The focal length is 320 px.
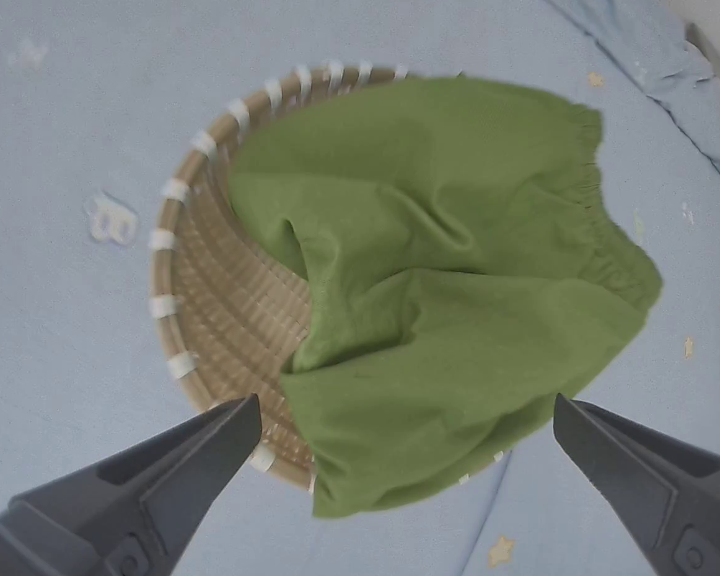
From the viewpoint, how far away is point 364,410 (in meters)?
0.13

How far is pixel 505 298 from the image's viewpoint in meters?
0.15

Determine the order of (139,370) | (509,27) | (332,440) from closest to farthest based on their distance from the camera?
1. (332,440)
2. (139,370)
3. (509,27)

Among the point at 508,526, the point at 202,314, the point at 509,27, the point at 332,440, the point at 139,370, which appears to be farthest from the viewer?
the point at 509,27

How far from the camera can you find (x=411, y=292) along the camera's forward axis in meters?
0.15

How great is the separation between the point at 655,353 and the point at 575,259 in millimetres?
328

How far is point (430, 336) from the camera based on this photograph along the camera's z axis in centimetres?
13.8

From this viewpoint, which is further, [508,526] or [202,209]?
[508,526]

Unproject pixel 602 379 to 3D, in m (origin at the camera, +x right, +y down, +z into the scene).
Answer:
(0.270, 0.113, 0.299)

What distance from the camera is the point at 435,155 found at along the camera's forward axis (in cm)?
15.7

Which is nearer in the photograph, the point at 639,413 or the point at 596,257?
the point at 596,257

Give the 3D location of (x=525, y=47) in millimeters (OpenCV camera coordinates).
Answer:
(212, -316, 315)

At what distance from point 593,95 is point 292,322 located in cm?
50.1

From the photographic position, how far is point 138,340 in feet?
0.69

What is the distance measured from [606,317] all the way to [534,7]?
0.49 m

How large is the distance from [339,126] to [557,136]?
136 millimetres

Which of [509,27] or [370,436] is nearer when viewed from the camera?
[370,436]

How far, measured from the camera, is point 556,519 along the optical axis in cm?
27.3

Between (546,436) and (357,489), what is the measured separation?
24.8cm

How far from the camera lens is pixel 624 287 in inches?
6.55

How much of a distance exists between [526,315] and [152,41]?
371mm

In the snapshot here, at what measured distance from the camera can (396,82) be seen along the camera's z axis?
17.0 centimetres

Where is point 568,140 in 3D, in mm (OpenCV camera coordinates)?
(132, -93, 165)
